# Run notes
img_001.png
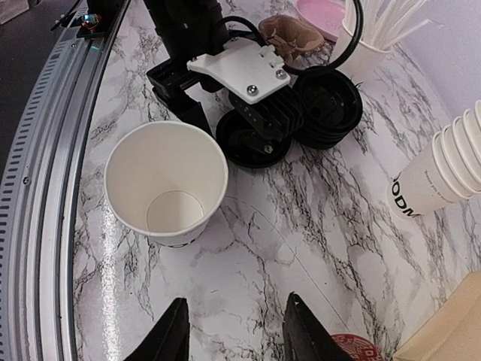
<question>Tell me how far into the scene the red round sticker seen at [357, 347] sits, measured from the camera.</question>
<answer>I'd estimate 17.7 centimetres.</answer>
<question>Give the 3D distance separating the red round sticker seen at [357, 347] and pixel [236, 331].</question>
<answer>About 11.7 centimetres, straight-line.</answer>
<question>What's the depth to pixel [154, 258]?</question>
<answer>Pixel [154, 258] sits about 24.8 centimetres away.</answer>
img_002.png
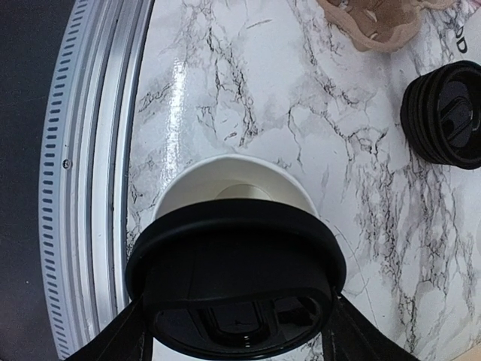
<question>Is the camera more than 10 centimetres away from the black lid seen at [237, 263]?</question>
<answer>no</answer>
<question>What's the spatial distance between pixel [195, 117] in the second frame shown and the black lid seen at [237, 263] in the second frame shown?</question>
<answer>That's roughly 19.1 centimetres.</answer>
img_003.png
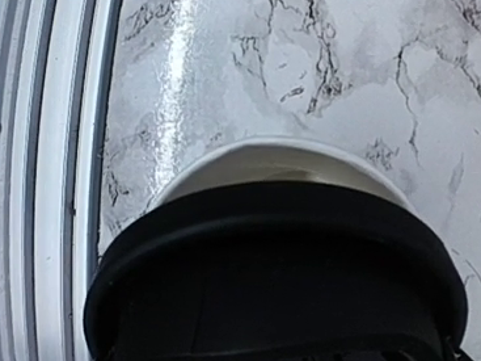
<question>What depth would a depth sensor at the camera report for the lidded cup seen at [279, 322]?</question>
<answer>Approximately 6.5 centimetres.</answer>
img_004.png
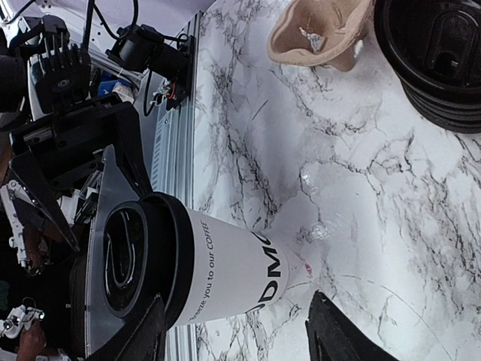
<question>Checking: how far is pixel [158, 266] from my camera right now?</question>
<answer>Looks like 11.6 centimetres.</answer>
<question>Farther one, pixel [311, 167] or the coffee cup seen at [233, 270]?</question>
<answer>pixel [311, 167]</answer>
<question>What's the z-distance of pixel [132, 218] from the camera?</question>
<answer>14.0 centimetres from the camera.</answer>
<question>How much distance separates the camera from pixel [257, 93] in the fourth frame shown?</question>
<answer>About 29.3 centimetres from the camera.</answer>
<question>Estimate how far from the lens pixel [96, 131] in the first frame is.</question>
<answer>30.3 centimetres.</answer>
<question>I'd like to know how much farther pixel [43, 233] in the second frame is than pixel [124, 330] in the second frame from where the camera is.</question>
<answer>That's about 18.7 centimetres.</answer>
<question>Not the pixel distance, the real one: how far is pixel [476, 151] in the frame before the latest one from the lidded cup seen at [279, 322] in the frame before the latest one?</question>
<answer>18.8 centimetres</answer>
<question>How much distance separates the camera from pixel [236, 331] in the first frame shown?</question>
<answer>Roughly 22.6 centimetres.</answer>
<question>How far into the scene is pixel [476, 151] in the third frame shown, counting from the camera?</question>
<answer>Roughly 20.9 centimetres from the viewpoint.</answer>
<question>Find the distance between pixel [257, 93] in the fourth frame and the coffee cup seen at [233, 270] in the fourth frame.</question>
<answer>21.6 centimetres</answer>
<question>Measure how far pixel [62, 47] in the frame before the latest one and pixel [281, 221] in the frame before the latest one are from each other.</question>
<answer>Close to 22.2 centimetres.</answer>
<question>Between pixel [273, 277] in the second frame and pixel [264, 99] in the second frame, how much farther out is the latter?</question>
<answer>It's 16.7 centimetres farther away.</answer>
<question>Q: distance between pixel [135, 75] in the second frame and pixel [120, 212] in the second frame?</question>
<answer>They're about 14.4 centimetres apart.</answer>
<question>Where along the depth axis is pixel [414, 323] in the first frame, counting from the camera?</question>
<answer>Around 24.4 centimetres.</answer>
